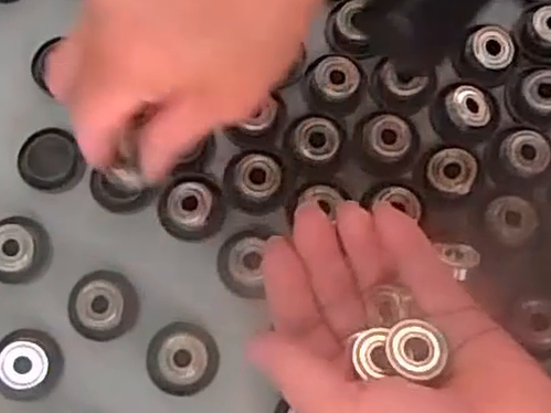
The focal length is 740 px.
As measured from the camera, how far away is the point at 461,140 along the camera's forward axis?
367mm

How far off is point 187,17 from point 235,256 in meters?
0.127

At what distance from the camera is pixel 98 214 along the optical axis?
1.160ft

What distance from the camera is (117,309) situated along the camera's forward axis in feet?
1.093

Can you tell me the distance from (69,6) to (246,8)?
16.9 cm

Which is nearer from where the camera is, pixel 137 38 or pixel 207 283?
pixel 137 38

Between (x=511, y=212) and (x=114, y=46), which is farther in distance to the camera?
(x=511, y=212)

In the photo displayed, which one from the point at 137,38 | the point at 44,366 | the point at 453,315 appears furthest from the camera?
the point at 44,366

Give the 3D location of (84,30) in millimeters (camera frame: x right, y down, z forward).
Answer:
(-66, -61, 254)

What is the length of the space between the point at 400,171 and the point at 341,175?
1.12 inches

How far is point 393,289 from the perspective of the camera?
0.284m

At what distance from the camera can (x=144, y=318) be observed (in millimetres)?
342

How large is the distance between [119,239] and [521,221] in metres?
0.187

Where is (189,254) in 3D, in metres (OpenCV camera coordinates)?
(-0.041, 0.023, 0.349)

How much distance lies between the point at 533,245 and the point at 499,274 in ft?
0.068

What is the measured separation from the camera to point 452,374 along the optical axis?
0.261 metres

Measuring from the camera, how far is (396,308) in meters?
0.282

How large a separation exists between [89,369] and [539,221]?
0.707 ft

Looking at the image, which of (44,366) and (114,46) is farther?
(44,366)

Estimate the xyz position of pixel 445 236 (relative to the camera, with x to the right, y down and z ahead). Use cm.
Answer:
(7.8, 1.4, 35.1)

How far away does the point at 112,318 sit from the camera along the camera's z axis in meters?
0.332

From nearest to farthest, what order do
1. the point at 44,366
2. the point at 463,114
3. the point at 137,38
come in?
the point at 137,38, the point at 44,366, the point at 463,114

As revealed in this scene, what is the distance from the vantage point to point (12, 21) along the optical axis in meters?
0.382
